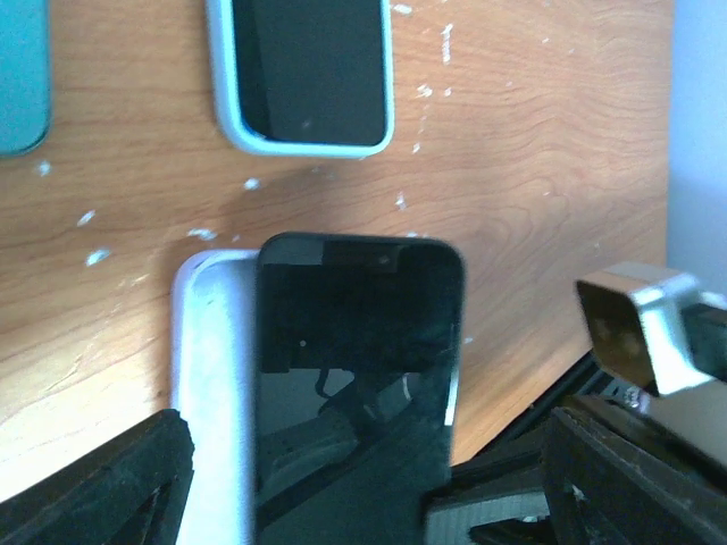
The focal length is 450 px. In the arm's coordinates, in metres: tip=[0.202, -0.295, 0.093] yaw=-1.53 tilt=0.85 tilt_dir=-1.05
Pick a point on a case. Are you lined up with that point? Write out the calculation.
Case: at (212, 386)
Where the gripper would land if it went straight down: (201, 363)
Gap right in the image ~ 0.004 m
Gap up in the image ~ -0.009 m
Image right, in the arm's axes = (cos(yaw), sin(yaw)) = (cos(-1.53), sin(-1.53)) = (0.041, -0.999)
Image up, in the arm's axes = (-sin(yaw), cos(yaw)) = (0.999, 0.041)
Move = gap right * image right + gap up * image up = 0.004 * (0.041, -0.999) + (-0.009) * (0.999, 0.041) = (-0.009, -0.004) m
New position = tip + move = (0.202, -0.295) + (-0.009, -0.004) = (0.193, -0.299) m
Distance to move = sqrt((-0.009)**2 + (-0.004)**2) = 0.010 m
Lined up (within 0.02 m)? 0.010 < 0.02, so yes
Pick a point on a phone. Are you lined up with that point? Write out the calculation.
Phone: at (359, 363)
Where the gripper would land if it went straight down: (201, 363)
Gap right in the image ~ 0.036 m
Gap up in the image ~ 0.001 m
Image right, in the arm's axes = (cos(yaw), sin(yaw)) = (cos(-1.53), sin(-1.53)) = (0.041, -0.999)
Image up, in the arm's axes = (-sin(yaw), cos(yaw)) = (0.999, 0.041)
Move = gap right * image right + gap up * image up = 0.036 * (0.041, -0.999) + 0.001 * (0.999, 0.041) = (0.002, -0.036) m
New position = tip + move = (0.202, -0.295) + (0.002, -0.036) = (0.204, -0.331) m
Distance to move = sqrt(0.002**2 + (-0.036)**2) = 0.036 m
Lined up (within 0.02 m)? 0.036 >= 0.02, so no
